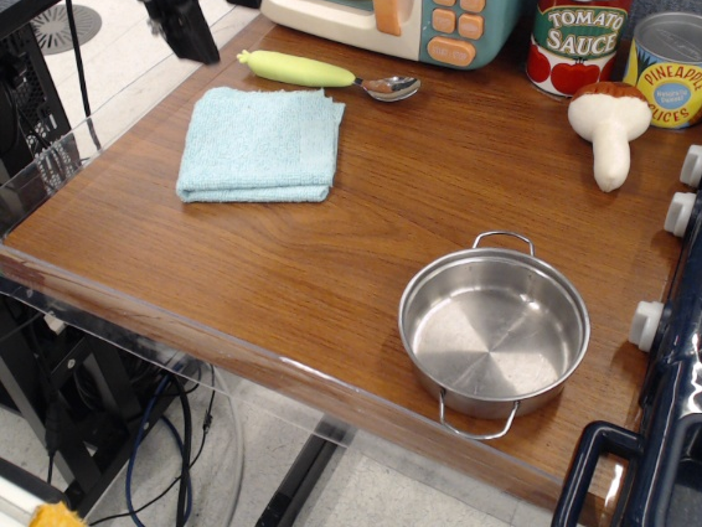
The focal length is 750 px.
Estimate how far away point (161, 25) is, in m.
0.423
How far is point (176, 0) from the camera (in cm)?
42.6
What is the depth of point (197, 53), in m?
0.452
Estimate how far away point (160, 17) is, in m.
0.423
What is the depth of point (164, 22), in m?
0.423
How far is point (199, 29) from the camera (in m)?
0.439
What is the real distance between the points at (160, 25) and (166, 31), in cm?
0.5
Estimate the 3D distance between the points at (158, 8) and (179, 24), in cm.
1.6
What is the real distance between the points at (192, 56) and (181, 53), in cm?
0.8
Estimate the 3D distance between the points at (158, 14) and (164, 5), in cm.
0.7
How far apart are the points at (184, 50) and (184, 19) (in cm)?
4.0
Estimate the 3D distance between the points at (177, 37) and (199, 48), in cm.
2.0
